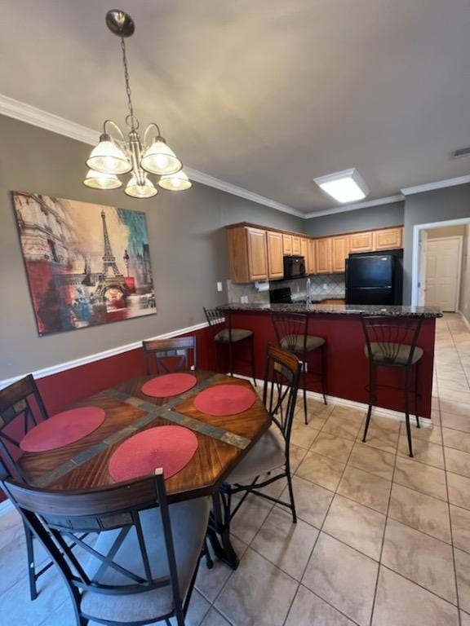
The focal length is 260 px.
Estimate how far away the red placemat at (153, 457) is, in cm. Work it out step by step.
Opposite edges: (110, 455), (197, 450)
Actual size ≈ 35.8 cm
Size in pixels = √((197 - 110)² + (455 - 450)²) = 87 px
Distance from the camera = focal length · actual size / size in pixels = 260 · 35.8 / 87 = 107.0 cm
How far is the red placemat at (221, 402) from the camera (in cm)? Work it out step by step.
Opposite edges: (193, 402), (256, 397)
Actual size ≈ 35.8 cm
Size in pixels = √((256 - 193)² + (402 - 397)²) = 63 px
Distance from the camera = focal length · actual size / size in pixels = 260 · 35.8 / 63 = 147.7 cm
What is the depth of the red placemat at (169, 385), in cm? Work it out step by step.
Opposite edges: (141, 391), (197, 380)
Actual size ≈ 37.4 cm
Size in pixels = √((197 - 141)² + (391 - 380)²) = 57 px
Distance from the camera = focal length · actual size / size in pixels = 260 · 37.4 / 57 = 170.6 cm
